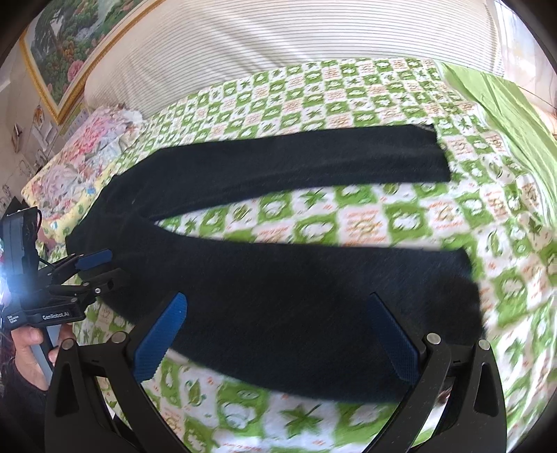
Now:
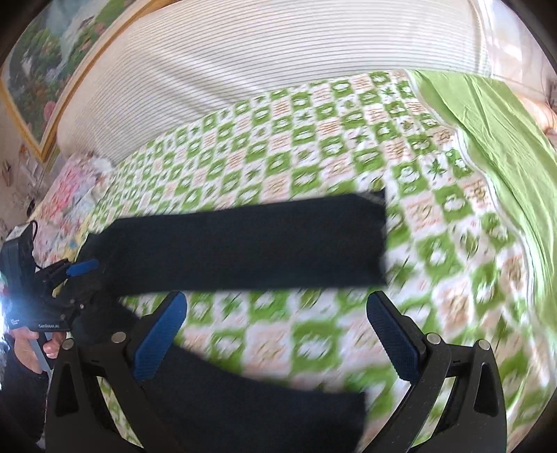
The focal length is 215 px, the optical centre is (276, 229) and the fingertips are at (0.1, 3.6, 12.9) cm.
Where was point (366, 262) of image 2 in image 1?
[435, 160]
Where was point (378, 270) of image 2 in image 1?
[446, 167]
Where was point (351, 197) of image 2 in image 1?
[409, 126]
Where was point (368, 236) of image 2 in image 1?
[427, 150]
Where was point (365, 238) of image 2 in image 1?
[425, 151]
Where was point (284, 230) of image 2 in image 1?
[358, 143]
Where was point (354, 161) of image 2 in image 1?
[402, 111]
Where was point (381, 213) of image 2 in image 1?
[433, 138]
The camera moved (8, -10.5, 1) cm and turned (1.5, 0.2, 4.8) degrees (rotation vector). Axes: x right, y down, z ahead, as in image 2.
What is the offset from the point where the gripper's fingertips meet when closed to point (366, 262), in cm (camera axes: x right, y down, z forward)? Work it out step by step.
Same point in image 1: (435, 160)
Lens distortion: too large to triangulate
Depth ≈ 16.5 cm
Right of the camera ≈ 7.4 cm
Down from the camera ≈ 2.7 cm
Offset = (right, down, depth) − fingertips = (7.4, 2.7, 16.5) − (0.1, 3.6, 12.9) = (7.3, -0.9, 3.6) cm
Between the fingers? no
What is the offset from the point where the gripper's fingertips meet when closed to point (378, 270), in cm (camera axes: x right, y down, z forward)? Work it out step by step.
Same point in image 1: (446, 167)
Lens distortion: too large to triangulate
Depth ≈ 16.0 cm
Right of the camera ≈ 8.4 cm
Down from the camera ≈ 3.3 cm
Offset = (right, down, depth) − fingertips = (8.4, 3.3, 16.0) − (0.1, 3.6, 12.9) = (8.3, -0.3, 3.1) cm
Between the fingers? no
